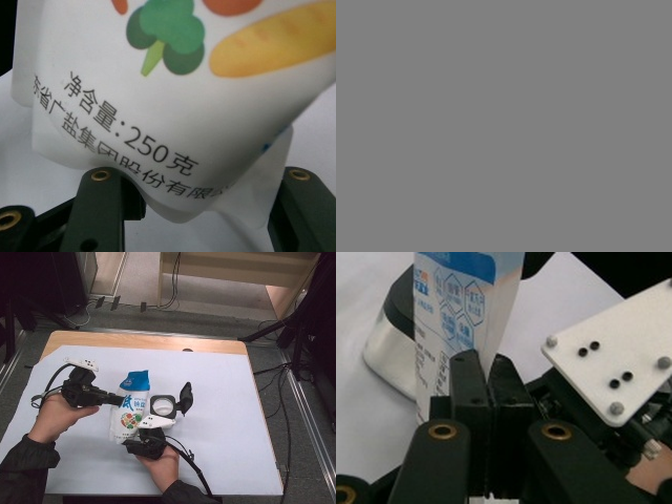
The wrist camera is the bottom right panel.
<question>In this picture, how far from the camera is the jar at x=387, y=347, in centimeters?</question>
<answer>22.6</answer>
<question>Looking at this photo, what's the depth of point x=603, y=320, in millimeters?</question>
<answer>182</answer>
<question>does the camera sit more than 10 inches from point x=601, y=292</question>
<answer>Yes</answer>
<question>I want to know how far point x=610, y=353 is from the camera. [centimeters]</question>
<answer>17.3</answer>
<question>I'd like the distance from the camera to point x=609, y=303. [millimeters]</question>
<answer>508</answer>
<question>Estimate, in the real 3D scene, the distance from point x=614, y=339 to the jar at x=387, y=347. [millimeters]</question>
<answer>143</answer>
